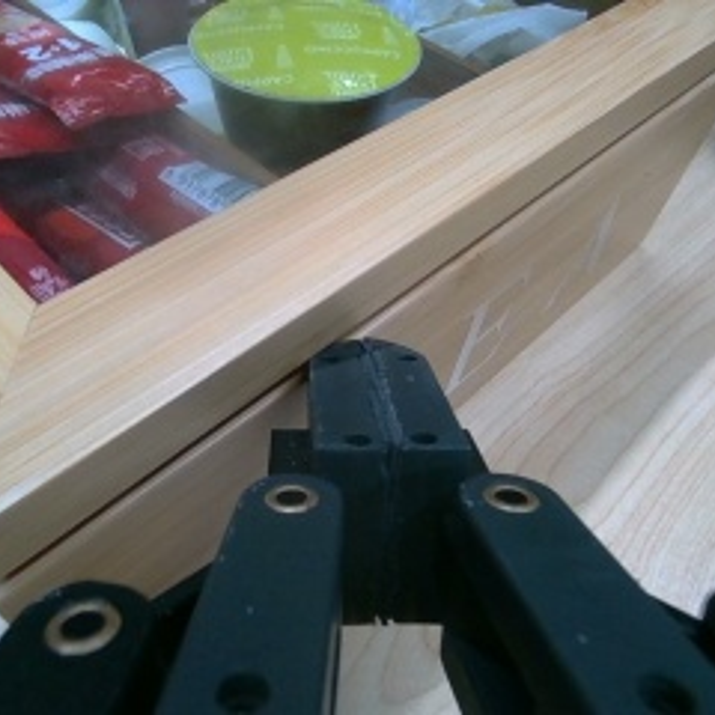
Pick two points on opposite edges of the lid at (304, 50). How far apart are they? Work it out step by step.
Real size ≈ 5.1 cm
Opposite edges: (195, 50), (418, 50)
Apparent size = 418 − 195 = 223 px
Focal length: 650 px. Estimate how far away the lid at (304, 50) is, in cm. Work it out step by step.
Depth = focal length × real size ÷ apparent size = 650 × 5.1 ÷ 223 = 14.9 cm
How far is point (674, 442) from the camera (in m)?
0.185
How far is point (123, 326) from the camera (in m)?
0.087
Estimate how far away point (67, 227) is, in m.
0.138
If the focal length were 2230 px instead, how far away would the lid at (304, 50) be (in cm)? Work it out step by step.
Depth = focal length × real size ÷ apparent size = 2230 × 5.1 ÷ 223 = 51.0 cm
